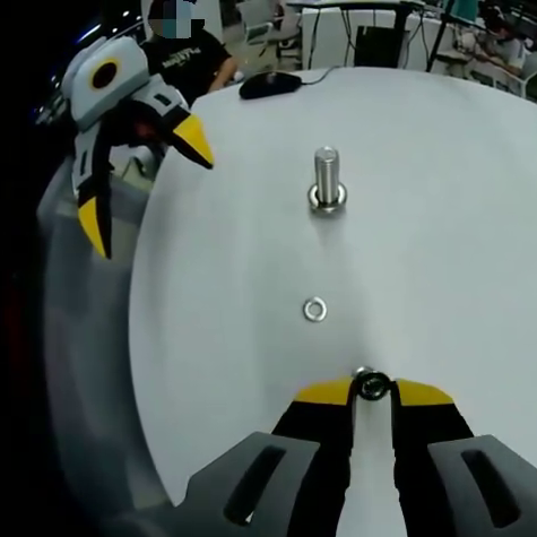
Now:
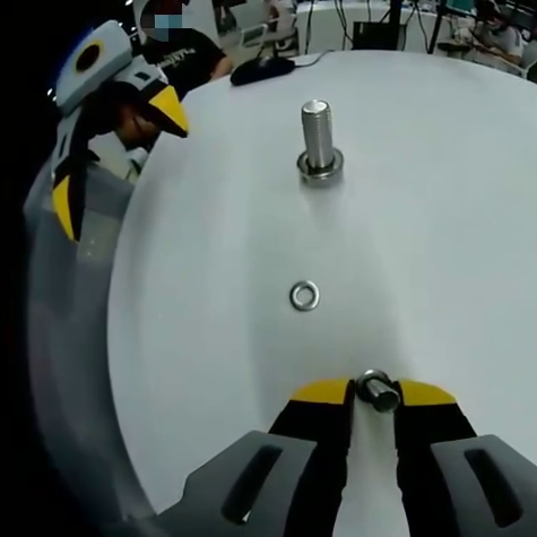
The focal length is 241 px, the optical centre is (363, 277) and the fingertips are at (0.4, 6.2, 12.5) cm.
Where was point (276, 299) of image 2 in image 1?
[288, 312]
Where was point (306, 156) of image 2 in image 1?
[315, 189]
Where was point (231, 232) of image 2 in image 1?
[247, 252]
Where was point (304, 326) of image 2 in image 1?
[313, 335]
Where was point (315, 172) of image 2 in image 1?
[323, 206]
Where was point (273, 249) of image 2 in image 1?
[286, 269]
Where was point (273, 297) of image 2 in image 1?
[284, 311]
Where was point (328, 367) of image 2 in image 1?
[332, 367]
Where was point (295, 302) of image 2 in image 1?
[307, 314]
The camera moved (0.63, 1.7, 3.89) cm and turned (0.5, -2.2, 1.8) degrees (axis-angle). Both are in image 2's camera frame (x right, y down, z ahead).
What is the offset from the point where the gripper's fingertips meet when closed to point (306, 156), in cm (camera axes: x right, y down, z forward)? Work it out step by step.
In image 1: (315, 189)
Lens distortion: too large to triangulate
Estimated depth ~ 16.7 cm
Right of the camera ~ -4.4 cm
Down from the camera ~ -9.4 cm
From the fingertips = (right, down, depth) - fingertips = (-4.4, -9.4, 16.7) - (0.4, 6.2, 12.5) = (-4.8, -15.6, 4.2) cm
Between the fingers? no
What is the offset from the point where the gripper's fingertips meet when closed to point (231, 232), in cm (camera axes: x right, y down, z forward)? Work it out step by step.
In image 1: (247, 252)
Lens distortion: too large to triangulate
Estimated depth ~ 16.1 cm
Right of the camera ~ -10.1 cm
Down from the camera ~ -3.4 cm
From the fingertips = (right, down, depth) - fingertips = (-10.1, -3.4, 16.1) - (0.4, 6.2, 12.5) = (-10.5, -9.6, 3.6) cm
Between the fingers? no
